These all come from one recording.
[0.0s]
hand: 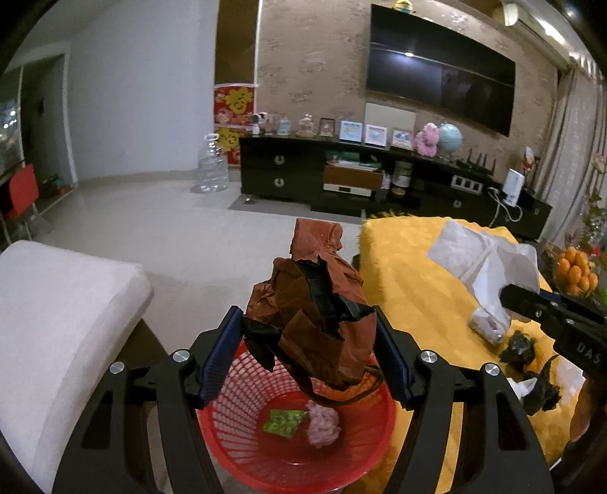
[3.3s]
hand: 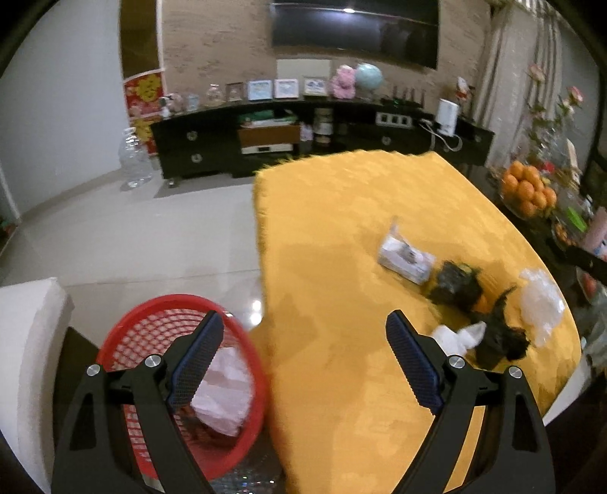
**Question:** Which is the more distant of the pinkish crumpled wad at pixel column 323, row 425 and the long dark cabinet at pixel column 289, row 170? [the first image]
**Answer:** The long dark cabinet.

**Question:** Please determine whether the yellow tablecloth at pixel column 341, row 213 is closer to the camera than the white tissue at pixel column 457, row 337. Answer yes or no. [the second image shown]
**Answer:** No.

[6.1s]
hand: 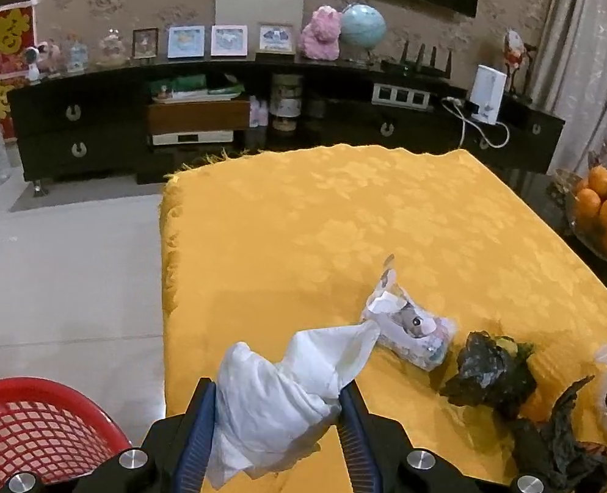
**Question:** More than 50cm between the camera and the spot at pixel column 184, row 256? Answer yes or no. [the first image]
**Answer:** Yes.

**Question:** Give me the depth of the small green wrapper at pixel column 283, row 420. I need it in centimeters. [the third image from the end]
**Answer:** 30.9cm.

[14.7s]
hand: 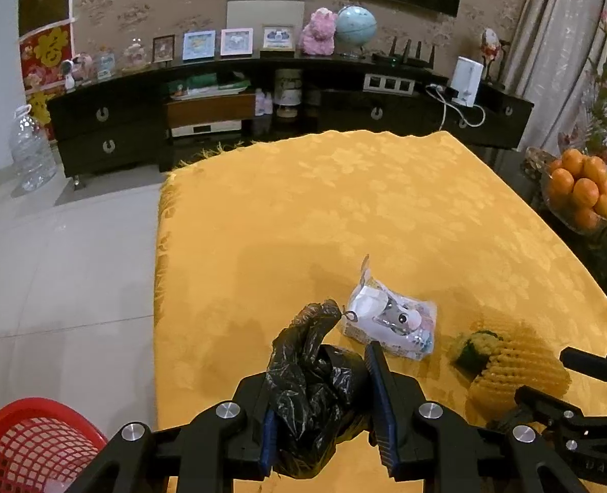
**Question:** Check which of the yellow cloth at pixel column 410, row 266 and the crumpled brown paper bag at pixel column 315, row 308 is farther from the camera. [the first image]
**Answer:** The yellow cloth.

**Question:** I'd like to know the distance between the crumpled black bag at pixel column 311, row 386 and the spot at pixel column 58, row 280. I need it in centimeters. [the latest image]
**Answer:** 100.3cm.

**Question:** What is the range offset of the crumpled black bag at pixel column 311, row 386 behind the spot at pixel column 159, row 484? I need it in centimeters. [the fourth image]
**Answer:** 3.0cm.

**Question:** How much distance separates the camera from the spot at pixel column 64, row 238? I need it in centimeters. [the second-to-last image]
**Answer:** 97.4cm.

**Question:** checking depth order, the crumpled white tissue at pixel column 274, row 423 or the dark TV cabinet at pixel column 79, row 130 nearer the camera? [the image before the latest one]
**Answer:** The crumpled white tissue.

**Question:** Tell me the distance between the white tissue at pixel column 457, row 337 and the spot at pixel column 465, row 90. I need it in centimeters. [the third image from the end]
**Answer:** 201.8cm.

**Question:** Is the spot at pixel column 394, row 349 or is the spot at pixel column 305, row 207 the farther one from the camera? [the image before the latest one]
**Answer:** The spot at pixel column 305, row 207.

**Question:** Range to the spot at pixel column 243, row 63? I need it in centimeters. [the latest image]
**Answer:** 101.9cm.

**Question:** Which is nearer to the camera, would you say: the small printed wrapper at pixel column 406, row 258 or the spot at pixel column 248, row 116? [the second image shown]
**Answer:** The small printed wrapper at pixel column 406, row 258.

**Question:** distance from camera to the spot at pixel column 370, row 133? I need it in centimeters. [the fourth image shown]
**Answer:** 57.8cm.

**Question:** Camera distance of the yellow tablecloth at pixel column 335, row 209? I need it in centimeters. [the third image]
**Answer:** 44.8cm.

